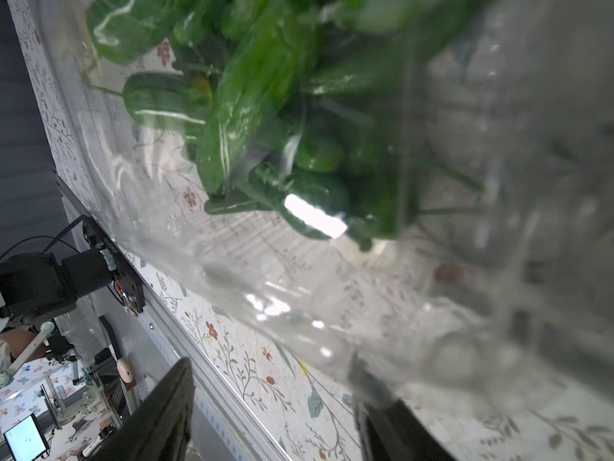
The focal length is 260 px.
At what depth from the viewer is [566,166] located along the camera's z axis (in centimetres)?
8.1

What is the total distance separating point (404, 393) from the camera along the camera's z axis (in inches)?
5.41

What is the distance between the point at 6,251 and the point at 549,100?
82.9cm

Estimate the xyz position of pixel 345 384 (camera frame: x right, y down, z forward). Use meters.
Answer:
(0.022, 0.087, 0.162)

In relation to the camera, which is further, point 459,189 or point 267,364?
point 267,364

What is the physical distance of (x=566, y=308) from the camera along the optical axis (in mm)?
92

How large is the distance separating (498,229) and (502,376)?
0.055 meters

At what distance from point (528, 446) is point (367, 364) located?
0.063 m

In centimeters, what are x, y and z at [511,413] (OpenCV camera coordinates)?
(7.8, 6.6, 11.2)

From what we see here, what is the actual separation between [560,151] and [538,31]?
0.030 m

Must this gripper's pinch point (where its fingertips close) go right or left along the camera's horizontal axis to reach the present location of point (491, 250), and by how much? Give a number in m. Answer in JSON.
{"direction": "right", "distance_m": 0.074}

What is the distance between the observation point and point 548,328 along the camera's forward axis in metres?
0.096

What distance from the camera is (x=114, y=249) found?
1.239 feet

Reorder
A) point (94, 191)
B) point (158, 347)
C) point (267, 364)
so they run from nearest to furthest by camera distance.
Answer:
point (267, 364) → point (94, 191) → point (158, 347)

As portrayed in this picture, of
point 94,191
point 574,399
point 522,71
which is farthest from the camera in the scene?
point 94,191

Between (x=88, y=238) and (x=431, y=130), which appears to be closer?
(x=431, y=130)

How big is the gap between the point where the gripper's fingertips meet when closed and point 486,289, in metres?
0.081

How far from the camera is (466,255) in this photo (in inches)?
4.00

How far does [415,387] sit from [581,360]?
0.200 feet

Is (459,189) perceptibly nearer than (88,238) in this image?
Yes

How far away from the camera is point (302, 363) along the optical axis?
0.597 feet

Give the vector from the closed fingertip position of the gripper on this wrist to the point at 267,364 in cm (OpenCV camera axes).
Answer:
(-2.2, 5.3, 11.6)

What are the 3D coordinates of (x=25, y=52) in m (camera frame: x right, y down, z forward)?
(-0.455, -0.268, 0.357)

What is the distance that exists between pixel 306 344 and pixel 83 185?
44.5 cm

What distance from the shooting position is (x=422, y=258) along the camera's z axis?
110 millimetres

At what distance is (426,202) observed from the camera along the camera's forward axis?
0.101m

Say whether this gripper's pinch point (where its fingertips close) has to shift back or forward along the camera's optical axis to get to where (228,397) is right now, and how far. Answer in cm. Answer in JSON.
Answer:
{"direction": "forward", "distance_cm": 18.8}
